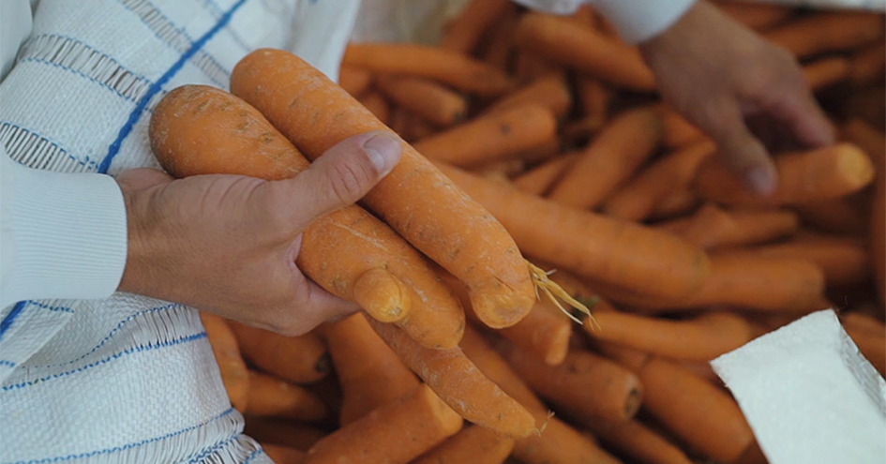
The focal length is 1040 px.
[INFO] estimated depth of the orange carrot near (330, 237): 61.8 cm
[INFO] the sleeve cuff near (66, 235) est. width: 6.8 cm
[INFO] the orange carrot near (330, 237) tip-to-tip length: 22.7 cm
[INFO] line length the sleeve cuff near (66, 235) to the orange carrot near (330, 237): 14.8 cm
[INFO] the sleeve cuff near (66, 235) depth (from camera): 56.7 cm
